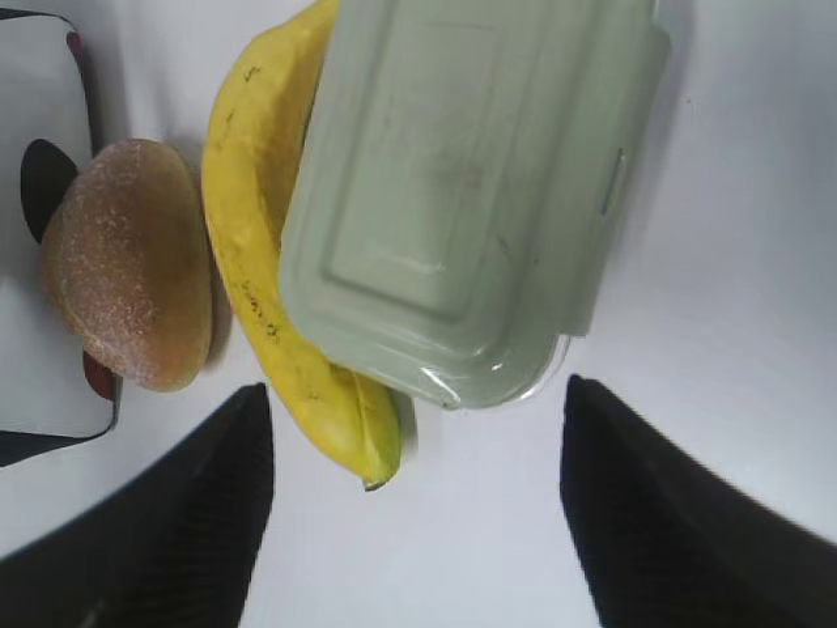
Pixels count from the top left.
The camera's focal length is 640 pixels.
- Would the tool's pointing direction hit within 1.2 centimetres of the lunch box @ (464, 196)? Write 1 for yes and 0 for no.
= 0
- how far away is the lunch box @ (464, 196) from the camera in this shot
(Unit: centimeters) Number only.
= 17.8
